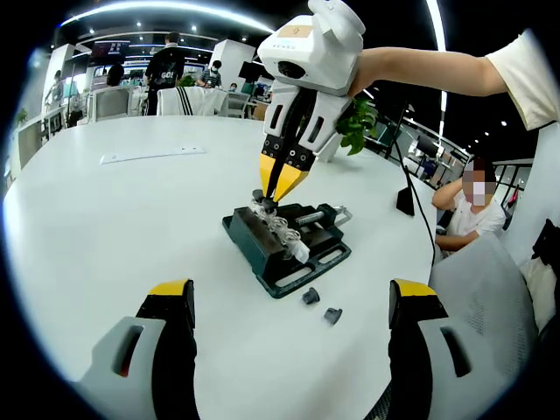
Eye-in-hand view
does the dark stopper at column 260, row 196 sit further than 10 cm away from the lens yes
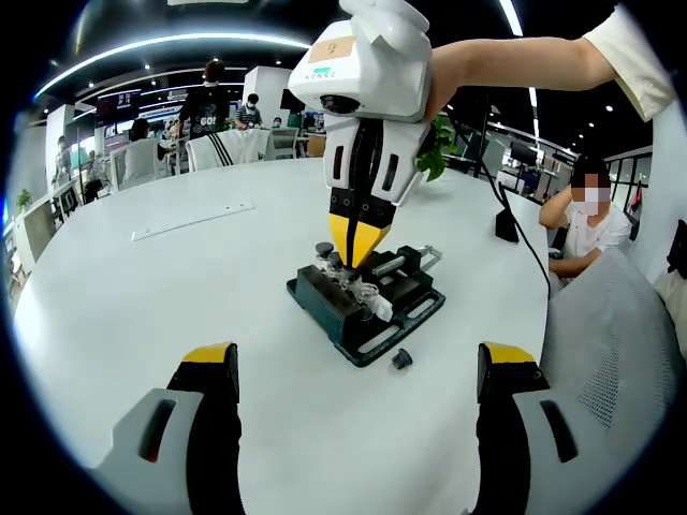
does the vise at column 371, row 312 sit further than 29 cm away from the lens no
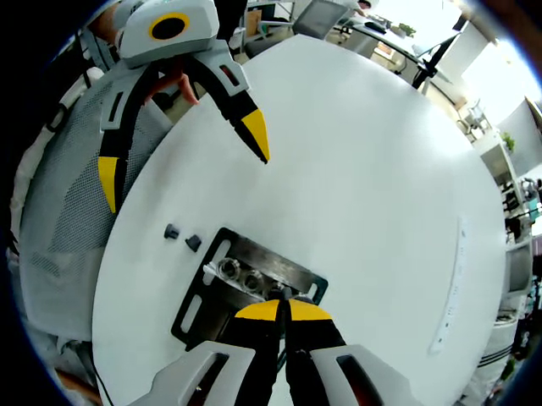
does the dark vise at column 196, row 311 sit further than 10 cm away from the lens yes
